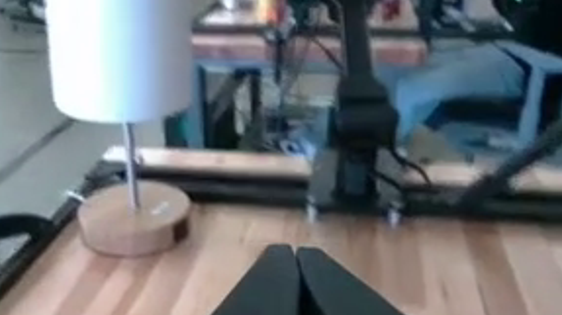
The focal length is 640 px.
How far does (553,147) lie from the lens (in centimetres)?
80.2

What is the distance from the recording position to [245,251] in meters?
0.766

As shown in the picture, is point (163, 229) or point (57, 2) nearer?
point (57, 2)

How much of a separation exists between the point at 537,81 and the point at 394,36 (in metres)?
0.646

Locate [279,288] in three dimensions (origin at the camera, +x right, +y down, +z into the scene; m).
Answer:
(0.000, 0.018, 0.088)

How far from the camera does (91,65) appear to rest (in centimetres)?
65.9

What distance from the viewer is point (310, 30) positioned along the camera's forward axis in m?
1.963

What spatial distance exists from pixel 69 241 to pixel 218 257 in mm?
193

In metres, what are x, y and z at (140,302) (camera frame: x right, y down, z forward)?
(-0.151, 0.154, 0.660)

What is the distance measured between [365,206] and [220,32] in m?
1.332

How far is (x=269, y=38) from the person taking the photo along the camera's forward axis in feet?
6.474

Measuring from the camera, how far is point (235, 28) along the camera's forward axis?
2.080m

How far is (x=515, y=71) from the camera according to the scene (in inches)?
97.75

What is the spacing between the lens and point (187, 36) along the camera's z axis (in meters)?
0.711

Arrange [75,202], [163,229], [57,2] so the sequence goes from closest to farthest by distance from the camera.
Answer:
[57,2]
[163,229]
[75,202]

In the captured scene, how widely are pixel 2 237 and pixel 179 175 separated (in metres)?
0.282

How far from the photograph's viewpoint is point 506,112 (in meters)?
2.508

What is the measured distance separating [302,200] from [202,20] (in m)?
1.400

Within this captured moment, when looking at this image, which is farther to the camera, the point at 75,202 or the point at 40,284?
the point at 75,202

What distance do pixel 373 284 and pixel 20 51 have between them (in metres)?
5.132

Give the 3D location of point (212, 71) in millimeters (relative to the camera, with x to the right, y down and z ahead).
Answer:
(-225, -276, 2036)

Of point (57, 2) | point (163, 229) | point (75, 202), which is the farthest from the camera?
point (75, 202)
